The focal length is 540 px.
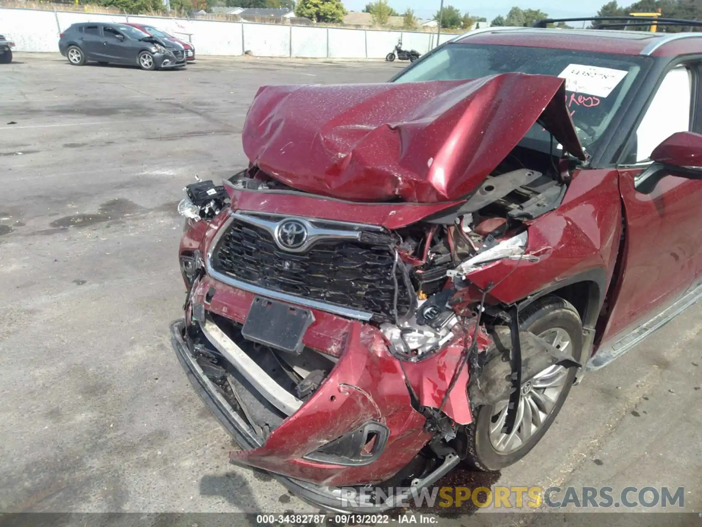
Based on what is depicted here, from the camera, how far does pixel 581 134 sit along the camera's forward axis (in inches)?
116

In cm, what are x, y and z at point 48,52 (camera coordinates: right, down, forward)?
(-1458, -1019, 2616)

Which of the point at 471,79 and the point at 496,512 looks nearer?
the point at 496,512

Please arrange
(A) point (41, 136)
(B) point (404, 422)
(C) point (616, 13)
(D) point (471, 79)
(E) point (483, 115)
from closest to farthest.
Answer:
(B) point (404, 422) < (E) point (483, 115) < (D) point (471, 79) < (A) point (41, 136) < (C) point (616, 13)

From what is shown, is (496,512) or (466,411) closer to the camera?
(466,411)

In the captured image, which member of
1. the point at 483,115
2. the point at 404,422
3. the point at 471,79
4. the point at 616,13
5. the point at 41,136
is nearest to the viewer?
the point at 404,422

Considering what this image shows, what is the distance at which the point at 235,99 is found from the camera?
1426 cm

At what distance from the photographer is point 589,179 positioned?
8.55ft

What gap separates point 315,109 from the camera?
296 cm

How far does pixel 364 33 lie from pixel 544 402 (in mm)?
38160

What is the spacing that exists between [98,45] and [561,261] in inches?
873

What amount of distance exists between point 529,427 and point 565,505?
390 millimetres

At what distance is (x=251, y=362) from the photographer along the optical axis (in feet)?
8.00

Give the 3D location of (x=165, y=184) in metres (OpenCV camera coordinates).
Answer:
(-2.43, -1.03, 7.10)

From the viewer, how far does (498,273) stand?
218cm

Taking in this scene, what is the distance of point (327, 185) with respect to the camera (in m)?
2.51

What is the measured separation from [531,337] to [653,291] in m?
1.40

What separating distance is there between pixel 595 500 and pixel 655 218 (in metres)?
1.49

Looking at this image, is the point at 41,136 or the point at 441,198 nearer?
the point at 441,198

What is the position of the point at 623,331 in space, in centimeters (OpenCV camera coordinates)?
(167, 41, 331)

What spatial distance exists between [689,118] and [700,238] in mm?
769

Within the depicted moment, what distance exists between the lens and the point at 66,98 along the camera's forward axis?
43.0 ft

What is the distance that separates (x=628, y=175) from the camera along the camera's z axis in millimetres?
2770
